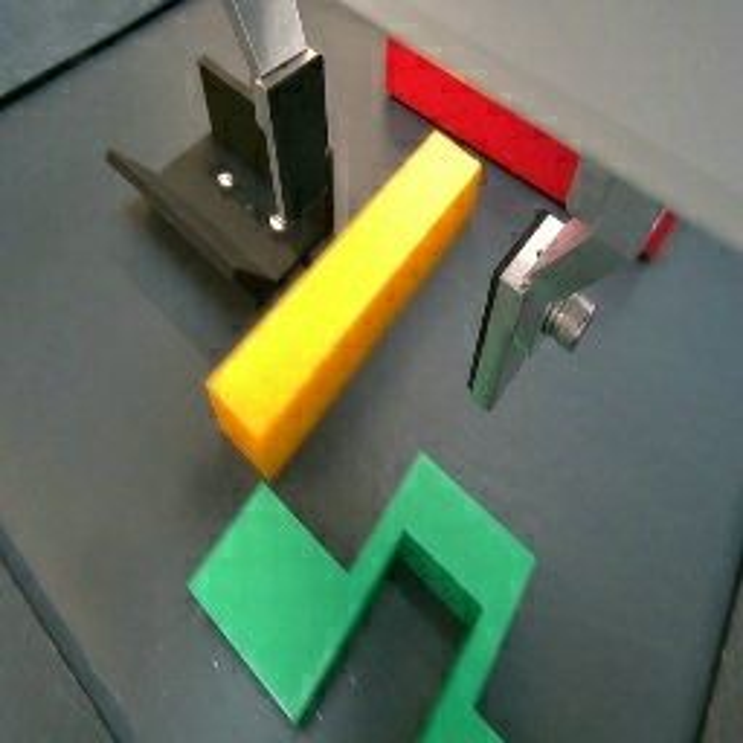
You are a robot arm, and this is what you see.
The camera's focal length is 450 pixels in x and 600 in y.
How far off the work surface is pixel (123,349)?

0.0 in

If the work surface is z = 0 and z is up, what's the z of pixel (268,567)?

1.2 in

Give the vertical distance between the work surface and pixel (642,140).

7.5 in

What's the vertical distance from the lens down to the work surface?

8.9 in

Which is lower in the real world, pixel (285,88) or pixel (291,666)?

Pixel (291,666)

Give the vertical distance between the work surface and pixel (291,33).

5.6 in

